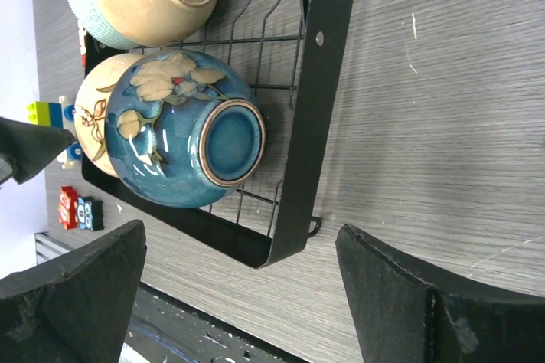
how wide the dark blue round ceramic bowl at column 184, row 126 is (inches)? Return JSON.
=> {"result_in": 4}
Report the depth value at the dish rack at column 256, row 226. Give it in inches. Return JSON.
=> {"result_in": 12}
